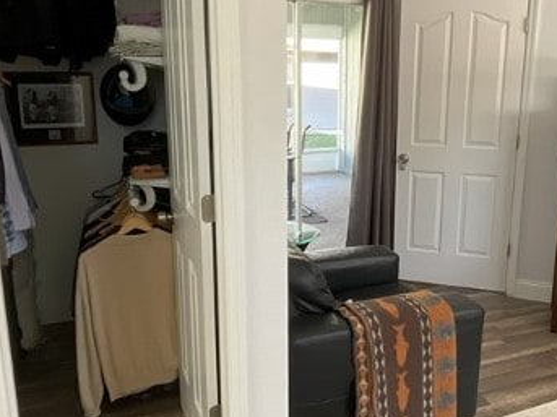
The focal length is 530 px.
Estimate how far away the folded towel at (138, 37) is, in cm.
227.7
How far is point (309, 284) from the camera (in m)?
2.137
